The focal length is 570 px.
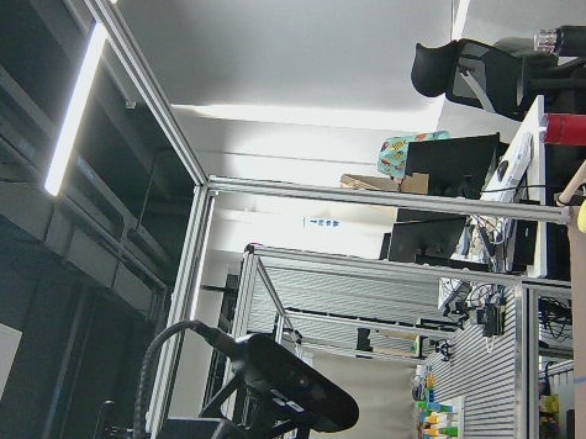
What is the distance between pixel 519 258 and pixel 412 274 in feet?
1.239

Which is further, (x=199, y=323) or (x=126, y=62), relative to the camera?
(x=126, y=62)

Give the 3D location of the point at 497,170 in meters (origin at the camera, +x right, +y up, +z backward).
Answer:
(0.931, 0.223, -2.665)

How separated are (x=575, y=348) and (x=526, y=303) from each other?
2.156 ft

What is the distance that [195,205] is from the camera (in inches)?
58.70

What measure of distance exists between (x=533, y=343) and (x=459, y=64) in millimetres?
1681

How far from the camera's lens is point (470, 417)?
2.560 metres

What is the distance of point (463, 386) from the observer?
108.94 inches

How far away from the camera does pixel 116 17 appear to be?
877 millimetres

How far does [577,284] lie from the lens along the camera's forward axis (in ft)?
4.355

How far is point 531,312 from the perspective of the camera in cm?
193.5

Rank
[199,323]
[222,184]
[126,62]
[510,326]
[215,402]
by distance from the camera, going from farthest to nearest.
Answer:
[510,326] > [222,184] > [126,62] > [215,402] > [199,323]

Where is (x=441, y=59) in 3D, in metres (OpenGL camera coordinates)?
(0.760, 0.824, -2.983)

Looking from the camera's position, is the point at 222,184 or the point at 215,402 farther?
the point at 222,184

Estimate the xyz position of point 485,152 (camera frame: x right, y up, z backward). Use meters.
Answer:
(0.722, 0.254, -2.197)

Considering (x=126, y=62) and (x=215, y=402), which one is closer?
(x=215, y=402)

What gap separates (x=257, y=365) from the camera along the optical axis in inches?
13.52

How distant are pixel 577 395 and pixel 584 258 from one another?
0.296m

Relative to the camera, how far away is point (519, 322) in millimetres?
1937

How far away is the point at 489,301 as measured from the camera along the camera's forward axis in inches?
88.75

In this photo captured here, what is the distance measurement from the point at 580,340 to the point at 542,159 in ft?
3.147

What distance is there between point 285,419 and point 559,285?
182.4 cm

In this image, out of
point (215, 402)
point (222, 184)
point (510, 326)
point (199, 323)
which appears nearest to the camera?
point (199, 323)
